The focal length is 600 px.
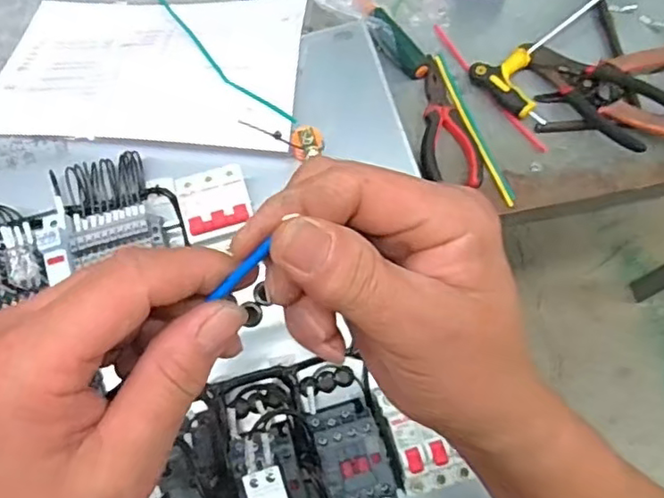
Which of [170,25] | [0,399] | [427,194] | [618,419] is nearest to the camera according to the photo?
[0,399]

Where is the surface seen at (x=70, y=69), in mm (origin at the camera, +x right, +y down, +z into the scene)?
(-264, -180, 578)

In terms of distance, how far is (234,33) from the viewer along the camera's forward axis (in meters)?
0.584

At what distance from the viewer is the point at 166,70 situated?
1.873 feet

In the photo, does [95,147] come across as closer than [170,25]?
Yes

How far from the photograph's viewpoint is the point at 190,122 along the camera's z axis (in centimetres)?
53.8

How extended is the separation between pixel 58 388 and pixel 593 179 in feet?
1.695

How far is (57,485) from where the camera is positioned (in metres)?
0.180

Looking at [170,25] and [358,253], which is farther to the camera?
[170,25]

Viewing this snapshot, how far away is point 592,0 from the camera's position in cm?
63.7

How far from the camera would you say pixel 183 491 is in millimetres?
376

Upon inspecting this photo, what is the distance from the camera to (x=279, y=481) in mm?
379

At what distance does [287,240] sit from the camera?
18.6cm

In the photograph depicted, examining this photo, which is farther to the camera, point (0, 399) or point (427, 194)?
point (427, 194)

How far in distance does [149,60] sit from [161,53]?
0.55 inches

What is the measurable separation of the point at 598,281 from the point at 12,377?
119.7 cm

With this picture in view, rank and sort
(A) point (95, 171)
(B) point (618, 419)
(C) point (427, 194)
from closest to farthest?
(C) point (427, 194) → (A) point (95, 171) → (B) point (618, 419)

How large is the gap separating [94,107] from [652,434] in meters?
1.105

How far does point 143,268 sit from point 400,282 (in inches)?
3.33

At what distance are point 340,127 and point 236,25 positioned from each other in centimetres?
15.0

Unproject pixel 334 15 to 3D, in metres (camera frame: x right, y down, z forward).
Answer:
(0.000, -0.234, 0.597)

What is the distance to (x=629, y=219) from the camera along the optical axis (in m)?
1.199

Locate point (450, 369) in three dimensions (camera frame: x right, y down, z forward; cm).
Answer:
(4.0, 4.1, 21.2)
